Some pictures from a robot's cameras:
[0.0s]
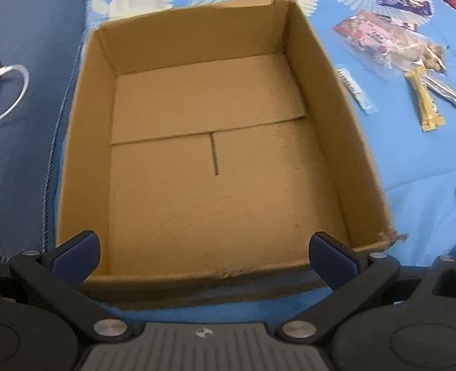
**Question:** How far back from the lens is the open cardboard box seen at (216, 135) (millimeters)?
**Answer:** 404 millimeters.

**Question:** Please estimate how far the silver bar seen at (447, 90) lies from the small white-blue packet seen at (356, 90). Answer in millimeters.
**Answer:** 175 millimeters.

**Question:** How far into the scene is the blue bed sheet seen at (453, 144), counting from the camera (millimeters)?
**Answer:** 395 millimeters.

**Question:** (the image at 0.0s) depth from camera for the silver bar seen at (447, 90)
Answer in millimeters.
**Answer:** 433 millimeters.

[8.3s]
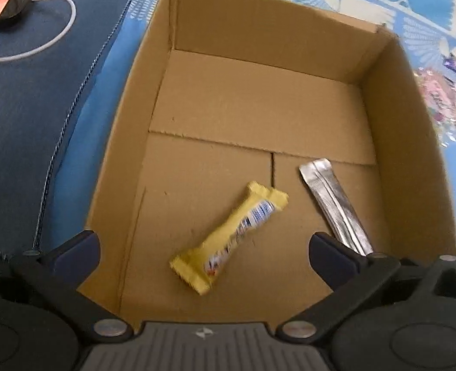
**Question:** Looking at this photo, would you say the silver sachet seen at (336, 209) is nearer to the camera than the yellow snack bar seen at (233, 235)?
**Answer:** No.

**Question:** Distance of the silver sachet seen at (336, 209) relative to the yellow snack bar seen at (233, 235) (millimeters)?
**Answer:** 119 millimeters.

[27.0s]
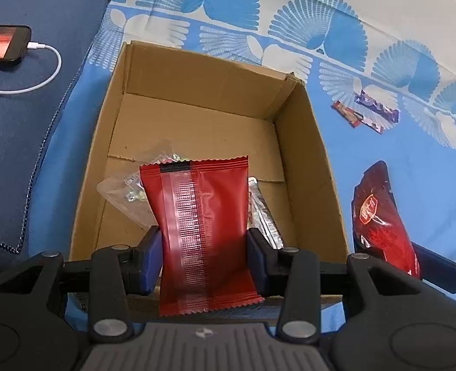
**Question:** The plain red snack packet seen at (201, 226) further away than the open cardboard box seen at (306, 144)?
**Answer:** No.

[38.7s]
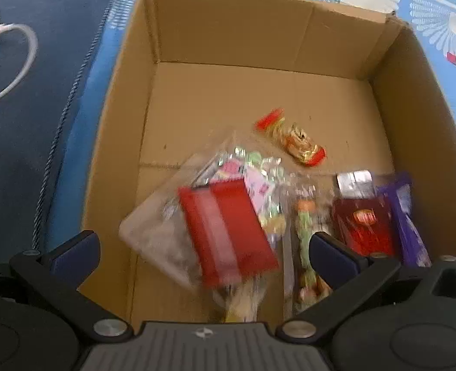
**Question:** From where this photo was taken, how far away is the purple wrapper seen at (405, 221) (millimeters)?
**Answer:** 260 millimeters.

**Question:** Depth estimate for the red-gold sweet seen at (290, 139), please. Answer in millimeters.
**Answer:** 312 millimeters.

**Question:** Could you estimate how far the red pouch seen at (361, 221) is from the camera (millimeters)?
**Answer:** 260 millimeters.

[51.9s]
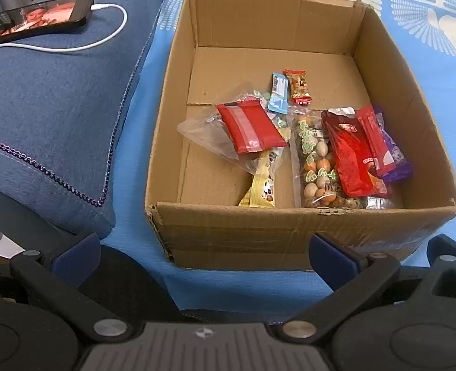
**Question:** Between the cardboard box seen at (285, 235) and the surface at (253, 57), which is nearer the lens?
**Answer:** The cardboard box seen at (285, 235).

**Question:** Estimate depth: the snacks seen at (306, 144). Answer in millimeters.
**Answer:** 353 millimeters.

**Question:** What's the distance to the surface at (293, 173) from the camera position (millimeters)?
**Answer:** 352 millimeters.

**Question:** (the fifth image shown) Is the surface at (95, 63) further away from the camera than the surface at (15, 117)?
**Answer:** Yes.

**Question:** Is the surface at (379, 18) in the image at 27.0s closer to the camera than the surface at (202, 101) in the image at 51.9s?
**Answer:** No.

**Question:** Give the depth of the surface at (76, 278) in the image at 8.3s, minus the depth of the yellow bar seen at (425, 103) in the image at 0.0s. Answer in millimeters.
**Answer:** -301 millimeters.

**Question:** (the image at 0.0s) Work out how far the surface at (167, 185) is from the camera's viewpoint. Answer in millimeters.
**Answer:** 376 millimeters.

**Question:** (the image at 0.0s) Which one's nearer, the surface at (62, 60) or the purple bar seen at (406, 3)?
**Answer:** The surface at (62, 60).

